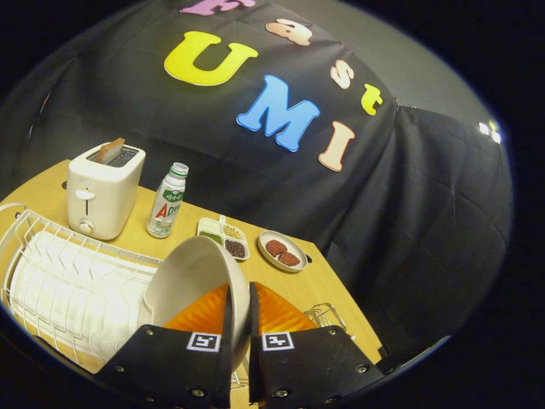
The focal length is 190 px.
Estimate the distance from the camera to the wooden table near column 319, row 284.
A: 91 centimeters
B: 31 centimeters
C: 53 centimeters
C
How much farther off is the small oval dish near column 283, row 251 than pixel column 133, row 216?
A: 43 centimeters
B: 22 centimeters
B
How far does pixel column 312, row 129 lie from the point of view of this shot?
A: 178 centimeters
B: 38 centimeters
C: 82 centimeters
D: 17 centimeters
C
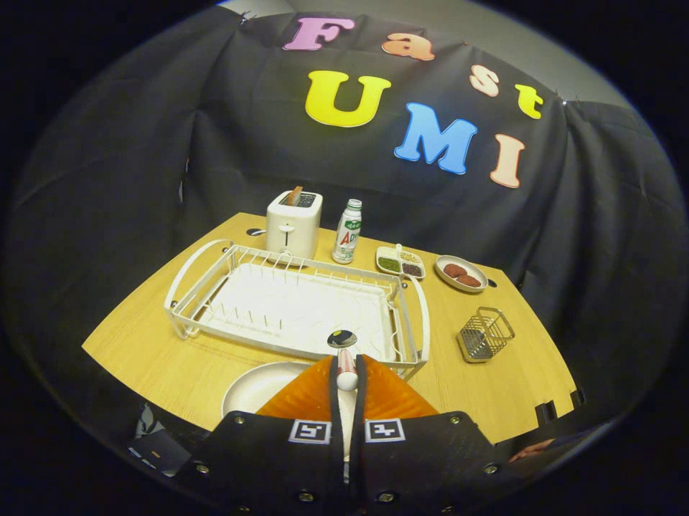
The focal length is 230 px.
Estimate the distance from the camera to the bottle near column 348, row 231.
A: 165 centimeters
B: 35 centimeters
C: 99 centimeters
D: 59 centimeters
D
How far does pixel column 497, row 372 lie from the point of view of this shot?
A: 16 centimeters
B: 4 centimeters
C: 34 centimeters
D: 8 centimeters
C
